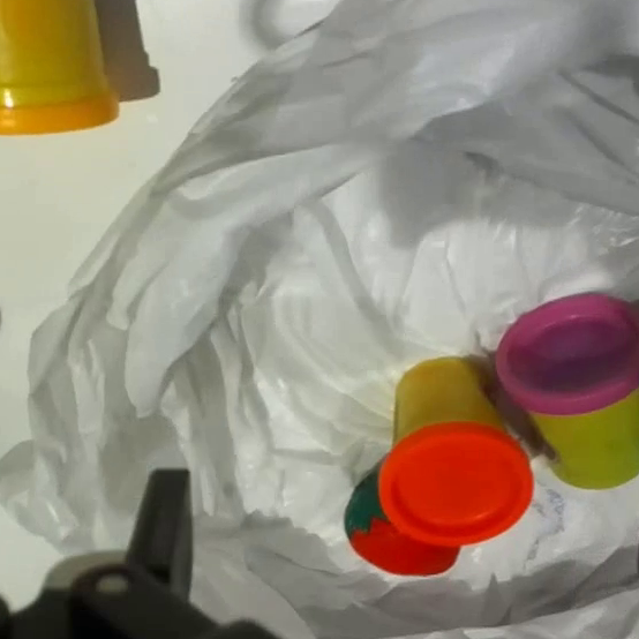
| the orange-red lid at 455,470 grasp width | 5.0 cm |
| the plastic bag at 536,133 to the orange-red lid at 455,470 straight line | 11.2 cm |
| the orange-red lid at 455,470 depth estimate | 28.2 cm |
